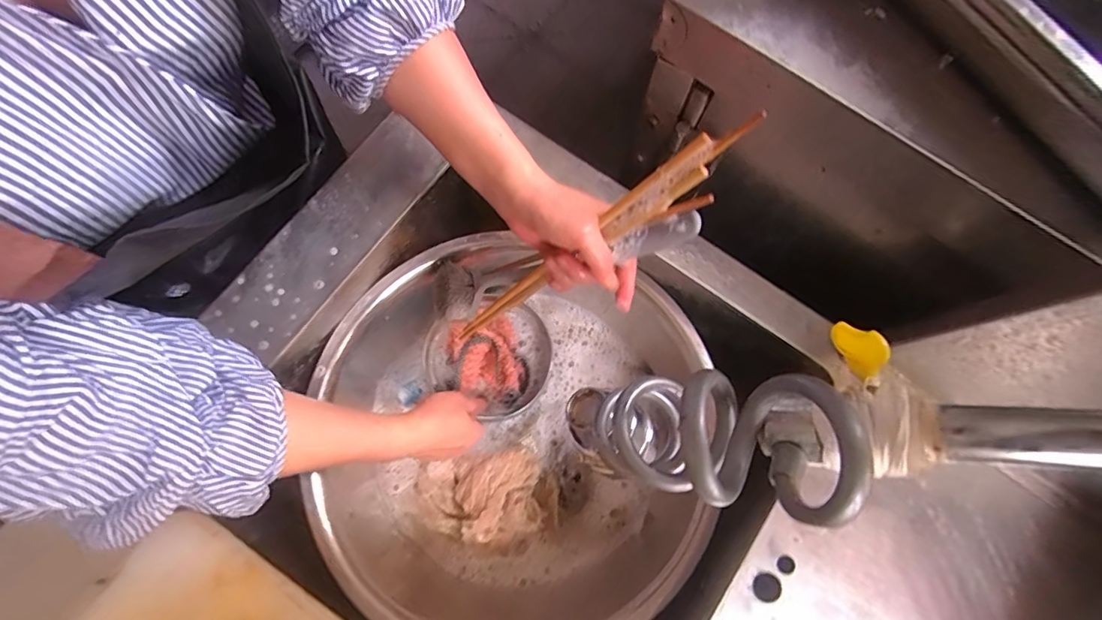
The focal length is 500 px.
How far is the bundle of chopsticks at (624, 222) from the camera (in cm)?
39.8
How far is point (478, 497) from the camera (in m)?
0.513
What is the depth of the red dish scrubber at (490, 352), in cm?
55.4
